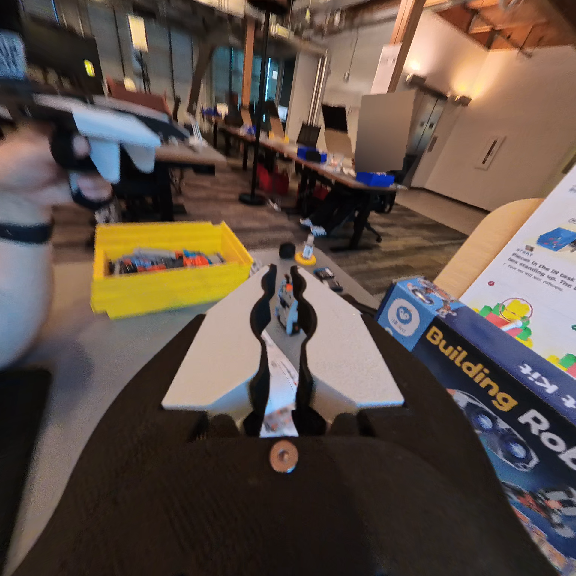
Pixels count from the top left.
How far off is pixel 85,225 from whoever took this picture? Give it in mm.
2069 millimetres
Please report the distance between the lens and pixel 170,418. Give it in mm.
61 millimetres
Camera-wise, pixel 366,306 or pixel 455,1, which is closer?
Pixel 366,306
